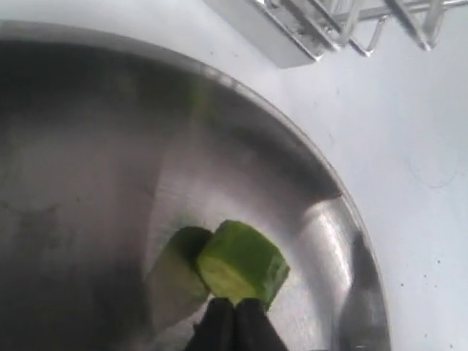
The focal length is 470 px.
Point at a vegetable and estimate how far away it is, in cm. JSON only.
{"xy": [240, 264], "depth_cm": 13.4}
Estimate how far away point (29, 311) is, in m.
0.12
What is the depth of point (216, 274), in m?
0.14
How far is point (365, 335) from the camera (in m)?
0.21
